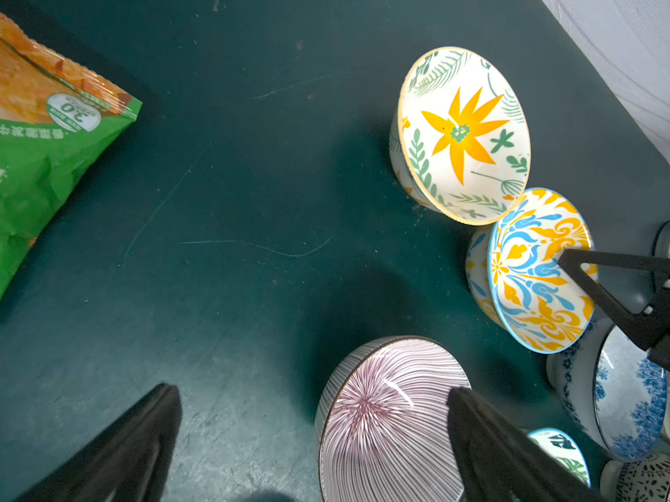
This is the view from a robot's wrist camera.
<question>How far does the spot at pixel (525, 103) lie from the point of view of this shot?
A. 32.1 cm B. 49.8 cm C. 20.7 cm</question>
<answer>A. 32.1 cm</answer>
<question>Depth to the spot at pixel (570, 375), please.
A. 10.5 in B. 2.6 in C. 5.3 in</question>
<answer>A. 10.5 in</answer>
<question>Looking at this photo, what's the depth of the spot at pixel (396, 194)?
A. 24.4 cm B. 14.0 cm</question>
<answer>A. 24.4 cm</answer>
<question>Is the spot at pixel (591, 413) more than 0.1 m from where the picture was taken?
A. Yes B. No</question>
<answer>A. Yes</answer>
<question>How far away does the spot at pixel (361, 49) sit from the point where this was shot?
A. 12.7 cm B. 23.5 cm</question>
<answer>B. 23.5 cm</answer>
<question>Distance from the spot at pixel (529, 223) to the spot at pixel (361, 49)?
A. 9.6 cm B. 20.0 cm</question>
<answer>B. 20.0 cm</answer>
